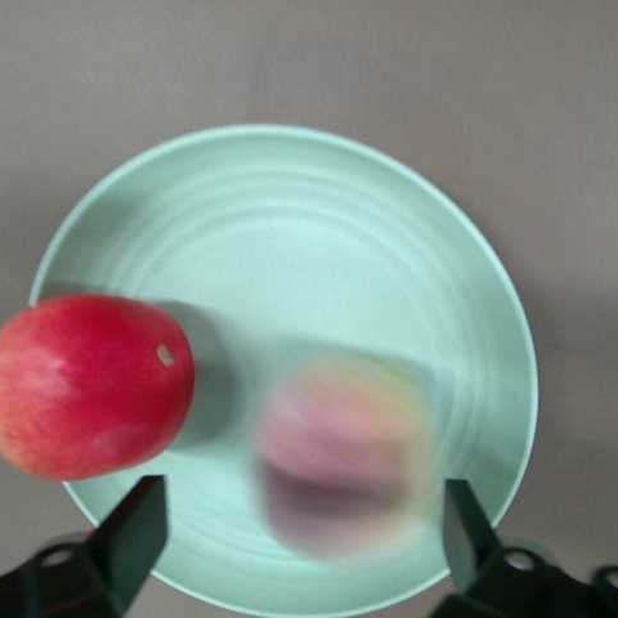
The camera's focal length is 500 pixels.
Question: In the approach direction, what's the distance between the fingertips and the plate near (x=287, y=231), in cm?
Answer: 6.5 centimetres

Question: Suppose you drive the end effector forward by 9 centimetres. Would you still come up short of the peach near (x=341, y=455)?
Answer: No

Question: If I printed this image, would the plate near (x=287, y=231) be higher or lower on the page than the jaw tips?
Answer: Higher

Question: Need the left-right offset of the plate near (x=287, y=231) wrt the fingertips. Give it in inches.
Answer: 0.5 inches to the left

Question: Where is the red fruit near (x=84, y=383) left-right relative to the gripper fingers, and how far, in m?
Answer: 0.076 metres to the left

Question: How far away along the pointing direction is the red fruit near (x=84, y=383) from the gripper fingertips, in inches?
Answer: 0.3 inches

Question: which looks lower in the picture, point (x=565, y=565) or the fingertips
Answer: Point (x=565, y=565)

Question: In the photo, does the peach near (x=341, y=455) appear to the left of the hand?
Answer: No

